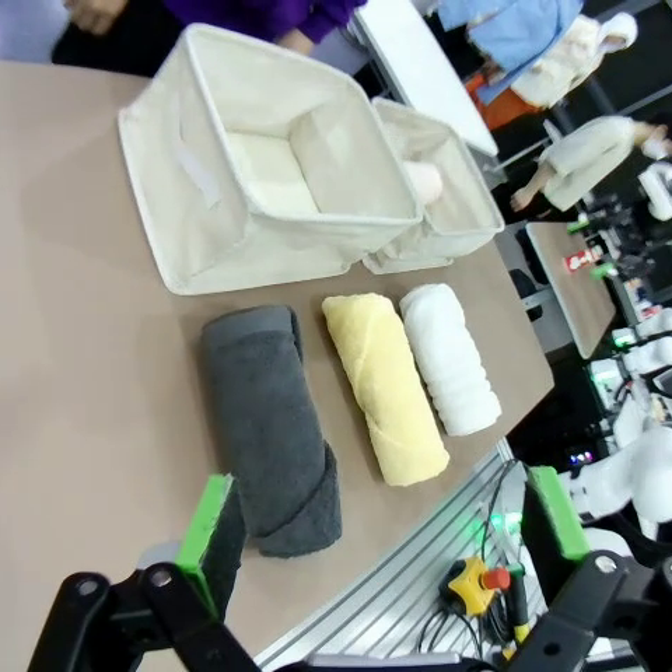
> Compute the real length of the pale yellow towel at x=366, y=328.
approximately 0.212 m
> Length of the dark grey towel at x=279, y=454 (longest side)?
approximately 0.199 m
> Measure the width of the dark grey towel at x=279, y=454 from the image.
approximately 0.083 m
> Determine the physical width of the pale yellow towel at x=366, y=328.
approximately 0.071 m
